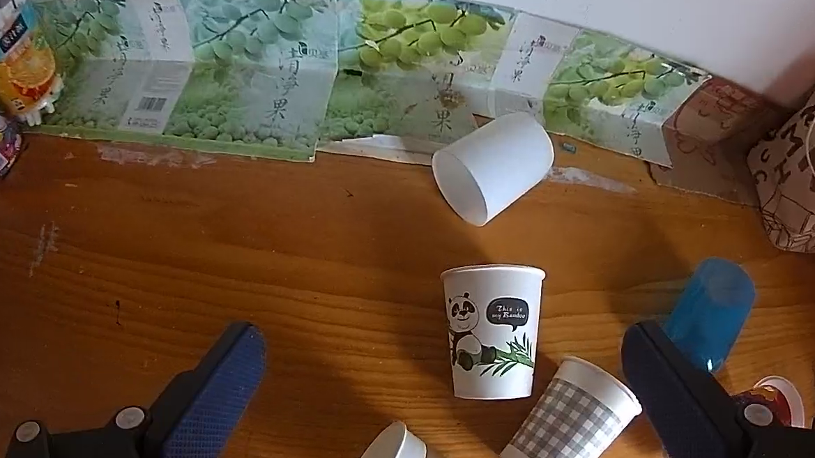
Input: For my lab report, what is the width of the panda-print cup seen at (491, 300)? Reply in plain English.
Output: Edge to edge, the panda-print cup seen at (491, 300) spans 5.8 cm.
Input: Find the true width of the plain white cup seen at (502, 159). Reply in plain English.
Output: The real width of the plain white cup seen at (502, 159) is roughly 6.2 cm.
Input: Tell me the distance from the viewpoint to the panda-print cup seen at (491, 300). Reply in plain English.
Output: The panda-print cup seen at (491, 300) has a depth from the camera of 26.1 cm.
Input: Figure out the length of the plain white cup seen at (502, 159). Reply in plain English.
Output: Based on the photo, the length of the plain white cup seen at (502, 159) is estimated at 10.1 cm.
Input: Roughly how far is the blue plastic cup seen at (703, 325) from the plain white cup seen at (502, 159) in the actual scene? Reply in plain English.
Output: Taking depth into account, the blue plastic cup seen at (703, 325) and the plain white cup seen at (502, 159) are 21.8 cm apart.
